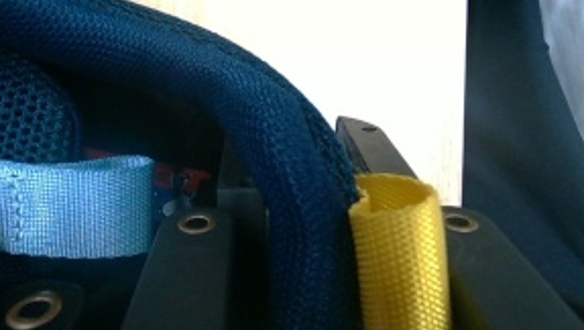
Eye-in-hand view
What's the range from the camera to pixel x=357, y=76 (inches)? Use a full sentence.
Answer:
In camera coordinates, pixel x=357, y=76 has a depth of 6.7 in.
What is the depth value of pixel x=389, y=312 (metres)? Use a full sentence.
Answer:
In camera coordinates, pixel x=389, y=312 has a depth of 0.067 m.
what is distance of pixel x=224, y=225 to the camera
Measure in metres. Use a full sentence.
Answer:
In this image, the depth of pixel x=224, y=225 is roughly 0.079 m.
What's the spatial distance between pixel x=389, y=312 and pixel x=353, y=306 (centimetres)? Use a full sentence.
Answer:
From pixel x=389, y=312 to pixel x=353, y=306 it is 0.8 cm.
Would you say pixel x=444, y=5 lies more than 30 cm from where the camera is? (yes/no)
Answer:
no
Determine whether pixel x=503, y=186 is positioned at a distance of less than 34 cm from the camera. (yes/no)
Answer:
yes
